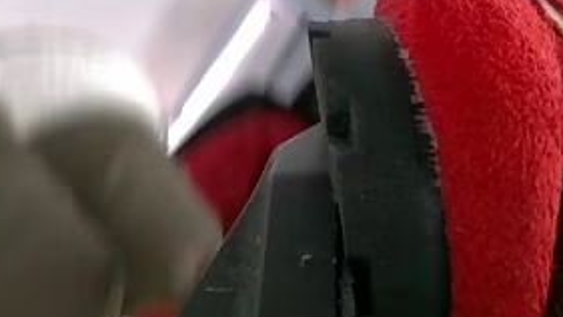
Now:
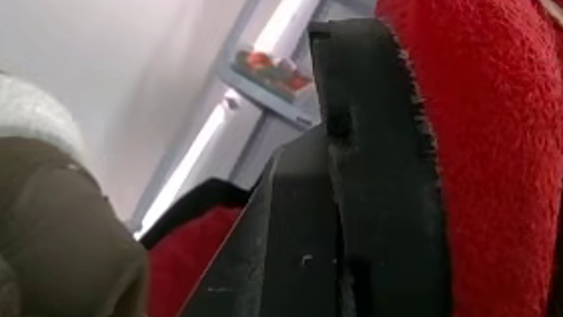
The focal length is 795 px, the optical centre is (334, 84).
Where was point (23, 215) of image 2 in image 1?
[114, 193]
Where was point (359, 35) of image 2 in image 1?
on the gripper
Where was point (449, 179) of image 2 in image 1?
on the gripper
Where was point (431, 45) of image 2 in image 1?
on the gripper
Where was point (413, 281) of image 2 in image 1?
on the gripper
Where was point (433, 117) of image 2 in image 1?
on the gripper
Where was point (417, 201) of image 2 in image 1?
on the gripper
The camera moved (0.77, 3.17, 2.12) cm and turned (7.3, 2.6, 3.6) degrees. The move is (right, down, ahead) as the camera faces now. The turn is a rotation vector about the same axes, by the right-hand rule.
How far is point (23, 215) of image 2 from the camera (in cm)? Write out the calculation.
Same point in image 1: (114, 193)
Lens distortion: small
Corrected for the turn = (114, 193) rotated by (-7.3, -2.6, -3.6) degrees = (79, 316)
Shift in y = 316 - 215 = 101 px
Pixels from centre = 316 - 84 = 232 px
Depth = (focal length * move down - pixels from centre * move ahead) / shift = (795 * 3.17 - 232 * 2.12) / 101 = (2520.15 - 491.84) / 101 = 2028.31 / 101 = 20.1 cm
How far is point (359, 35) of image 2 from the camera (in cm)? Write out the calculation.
Same point in image 1: it moves with the camera, so can't triangulate
Depth ≈ 8.4 cm
